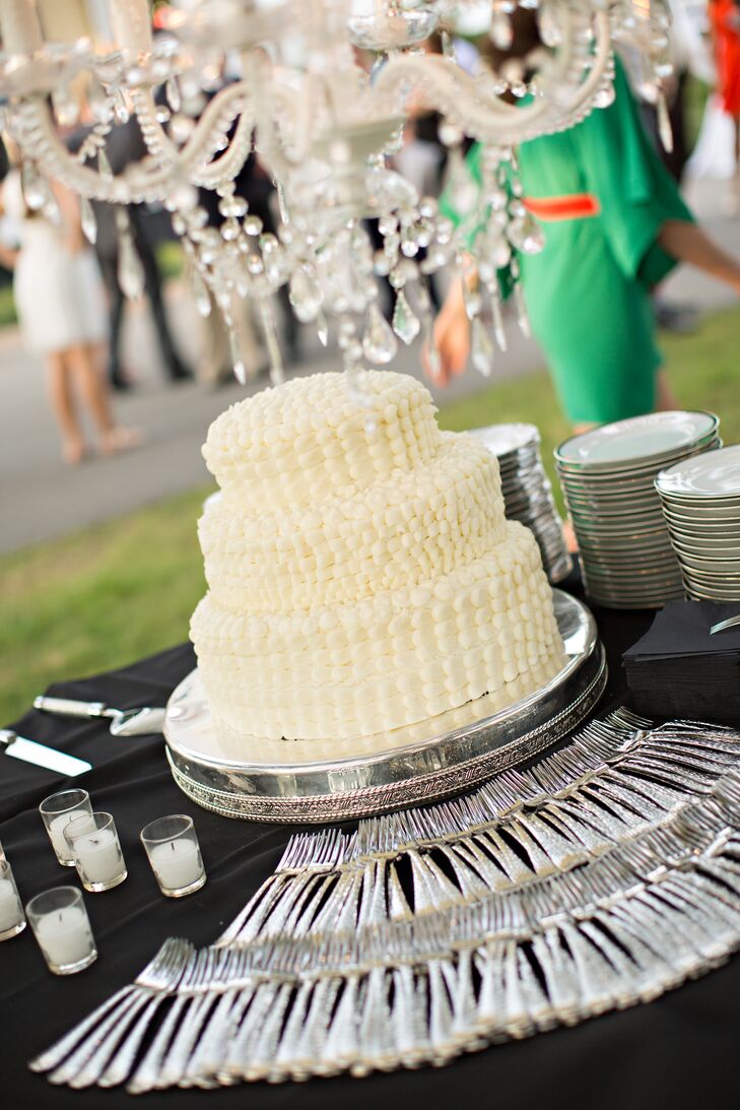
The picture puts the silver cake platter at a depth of 1.70 m.
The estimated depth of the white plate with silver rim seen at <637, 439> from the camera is 2.05 m.
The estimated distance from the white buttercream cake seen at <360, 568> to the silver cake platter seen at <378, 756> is 0.18 m.
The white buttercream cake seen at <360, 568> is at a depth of 1.72 m.
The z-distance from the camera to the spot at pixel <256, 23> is 1.43 m.
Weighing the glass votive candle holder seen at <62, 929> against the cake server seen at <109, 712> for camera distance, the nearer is the glass votive candle holder.
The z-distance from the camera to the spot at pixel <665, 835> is 1.54 m.
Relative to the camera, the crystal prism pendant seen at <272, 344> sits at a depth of 1.58 m.
